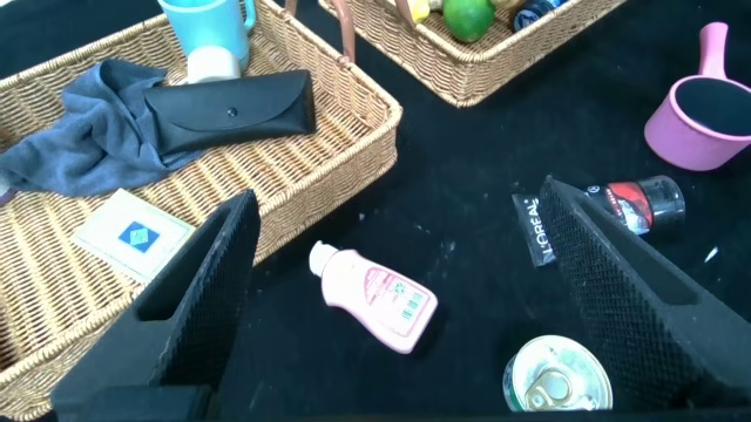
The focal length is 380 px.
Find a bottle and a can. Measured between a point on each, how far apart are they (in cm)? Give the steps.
Bottle: at (392, 305), depth ≈ 29.6 cm
Can: at (556, 380), depth ≈ 26.2 cm
Difference in the image plane ≈ 12.1 cm
Depth difference = 29.6 - 26.2 = 3.4 cm
Total distance = √(difference in the image plane² + depth difference²) = √(12.1² + 3.4²) = 12.6 cm
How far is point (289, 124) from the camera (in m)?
0.400
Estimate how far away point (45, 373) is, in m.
0.261
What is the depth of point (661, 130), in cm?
38.4
